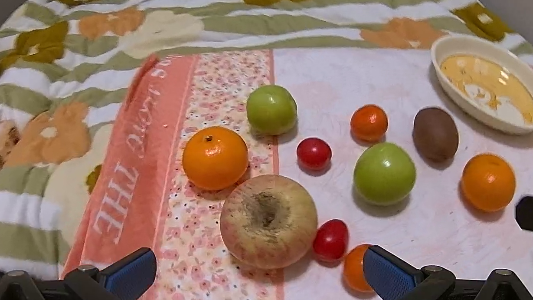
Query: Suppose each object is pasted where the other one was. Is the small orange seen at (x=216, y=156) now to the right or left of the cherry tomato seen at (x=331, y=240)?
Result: right
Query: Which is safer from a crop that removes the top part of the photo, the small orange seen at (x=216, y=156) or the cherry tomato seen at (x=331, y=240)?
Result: the cherry tomato
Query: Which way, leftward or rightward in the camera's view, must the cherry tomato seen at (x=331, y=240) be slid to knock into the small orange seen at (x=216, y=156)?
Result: leftward
